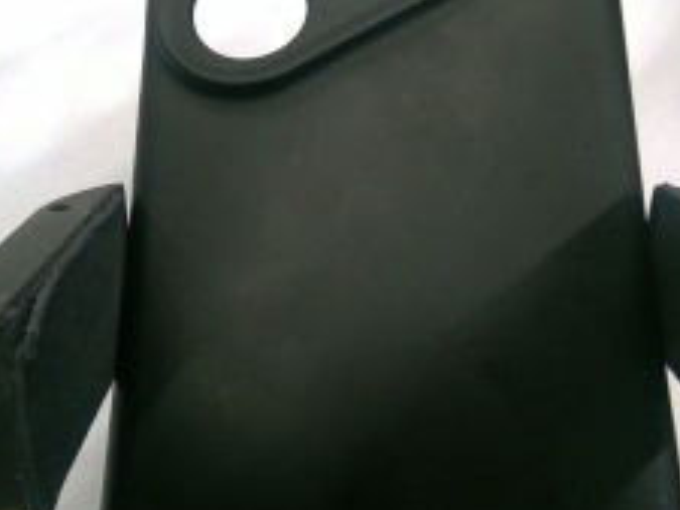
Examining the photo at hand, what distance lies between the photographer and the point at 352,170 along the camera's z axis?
0.10 m

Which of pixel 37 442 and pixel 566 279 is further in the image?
pixel 566 279

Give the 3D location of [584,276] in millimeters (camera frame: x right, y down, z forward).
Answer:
(34, 3, 94)

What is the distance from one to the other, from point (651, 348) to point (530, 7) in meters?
0.06

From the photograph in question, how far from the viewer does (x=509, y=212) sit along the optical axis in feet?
0.31

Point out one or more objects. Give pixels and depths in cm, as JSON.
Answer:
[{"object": "phone case", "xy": [388, 245], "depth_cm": 9.5}]

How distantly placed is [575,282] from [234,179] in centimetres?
5.2

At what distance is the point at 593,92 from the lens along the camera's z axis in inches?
3.90

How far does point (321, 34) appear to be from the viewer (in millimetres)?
103

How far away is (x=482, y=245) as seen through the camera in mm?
95

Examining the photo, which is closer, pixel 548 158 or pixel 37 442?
pixel 37 442

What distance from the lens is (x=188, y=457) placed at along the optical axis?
3.55 inches

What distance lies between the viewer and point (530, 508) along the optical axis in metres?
0.09

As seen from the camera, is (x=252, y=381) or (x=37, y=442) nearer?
(x=37, y=442)

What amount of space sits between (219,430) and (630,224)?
0.213ft

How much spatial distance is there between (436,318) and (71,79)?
12.9cm

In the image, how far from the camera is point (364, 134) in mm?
99

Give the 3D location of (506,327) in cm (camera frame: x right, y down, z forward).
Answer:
(2.3, 1.0, 9.2)
